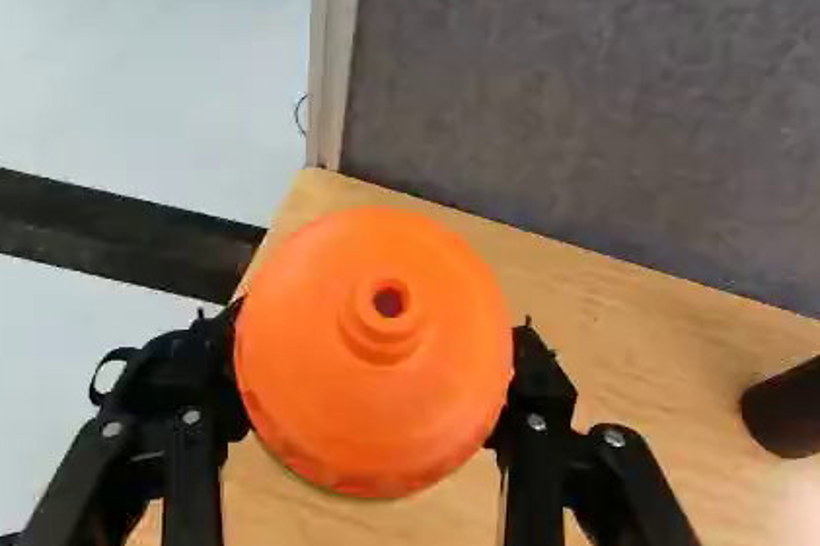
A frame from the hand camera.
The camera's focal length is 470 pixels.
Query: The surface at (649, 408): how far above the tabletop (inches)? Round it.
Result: It's 0 in up.
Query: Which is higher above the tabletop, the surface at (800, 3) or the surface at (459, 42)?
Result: It's the surface at (800, 3).
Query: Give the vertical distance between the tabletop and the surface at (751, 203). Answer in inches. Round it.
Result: Its height is 5 in.
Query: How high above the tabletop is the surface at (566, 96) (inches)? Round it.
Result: It's 7 in up.
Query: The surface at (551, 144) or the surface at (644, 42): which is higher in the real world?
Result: It's the surface at (644, 42).
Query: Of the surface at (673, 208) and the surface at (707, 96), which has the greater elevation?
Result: The surface at (707, 96) is higher.
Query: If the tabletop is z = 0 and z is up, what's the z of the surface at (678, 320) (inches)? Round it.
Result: Its height is 0 in.
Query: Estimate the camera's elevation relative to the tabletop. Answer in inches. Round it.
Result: It's 18 in up.
